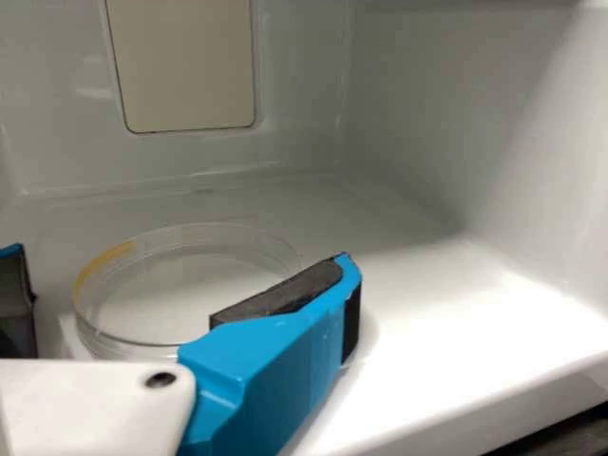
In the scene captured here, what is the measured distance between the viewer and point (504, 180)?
0.237 metres

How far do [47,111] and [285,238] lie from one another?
20.0cm

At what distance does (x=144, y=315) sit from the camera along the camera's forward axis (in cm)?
20.3

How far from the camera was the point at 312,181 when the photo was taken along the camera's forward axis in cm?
36.8

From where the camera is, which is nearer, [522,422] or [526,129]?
[522,422]

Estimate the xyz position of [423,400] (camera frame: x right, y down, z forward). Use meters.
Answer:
(0.044, 0.063, 0.155)

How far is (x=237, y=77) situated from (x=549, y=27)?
0.752 ft

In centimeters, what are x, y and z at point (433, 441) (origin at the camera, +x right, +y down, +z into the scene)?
(4.8, 7.8, 15.5)

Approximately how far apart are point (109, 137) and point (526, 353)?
1.027 ft

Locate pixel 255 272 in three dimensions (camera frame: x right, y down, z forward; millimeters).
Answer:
(-25, 26, 238)

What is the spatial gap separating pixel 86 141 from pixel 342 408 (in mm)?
284

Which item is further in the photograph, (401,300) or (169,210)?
(169,210)

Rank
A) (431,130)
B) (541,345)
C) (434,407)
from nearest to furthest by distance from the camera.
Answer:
(434,407) → (541,345) → (431,130)

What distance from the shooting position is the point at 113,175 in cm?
34.7

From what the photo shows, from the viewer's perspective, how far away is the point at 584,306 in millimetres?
199

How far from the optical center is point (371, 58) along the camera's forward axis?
1.139 feet

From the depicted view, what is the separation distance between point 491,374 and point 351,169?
254 millimetres

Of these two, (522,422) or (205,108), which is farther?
(205,108)

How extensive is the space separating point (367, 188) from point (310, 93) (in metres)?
0.102

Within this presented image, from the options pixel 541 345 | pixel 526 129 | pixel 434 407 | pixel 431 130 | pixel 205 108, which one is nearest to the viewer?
pixel 434 407

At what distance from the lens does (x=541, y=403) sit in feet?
0.582

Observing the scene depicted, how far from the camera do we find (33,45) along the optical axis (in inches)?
11.48

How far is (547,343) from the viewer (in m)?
0.182
